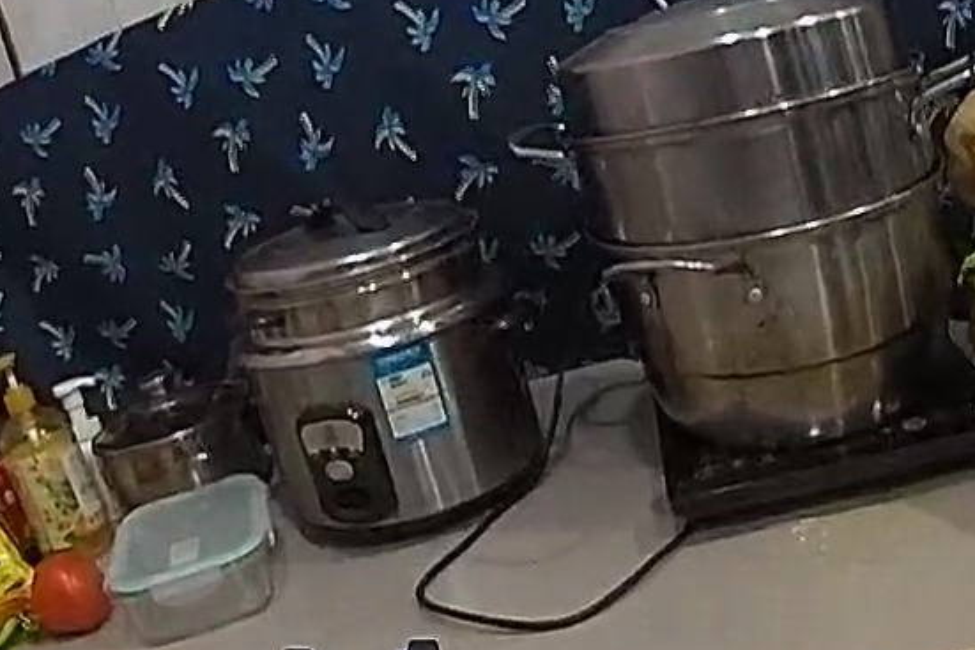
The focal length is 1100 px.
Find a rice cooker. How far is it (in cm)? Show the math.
Position in the image: (379, 363)
Endpoints: (258, 407), (508, 327)
Size in the image = √((508 - 258)² + (407 - 327)²) = 262 px
Actual size ≈ 22.5 cm
Depth = focal length × actual size / size in the image = 1100 × 22.5 / 262 = 94.5 cm
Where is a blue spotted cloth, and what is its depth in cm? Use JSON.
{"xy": [75, 211], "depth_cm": 121.9}
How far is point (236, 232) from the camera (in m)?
1.19
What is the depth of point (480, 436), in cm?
93.7
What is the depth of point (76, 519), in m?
1.11
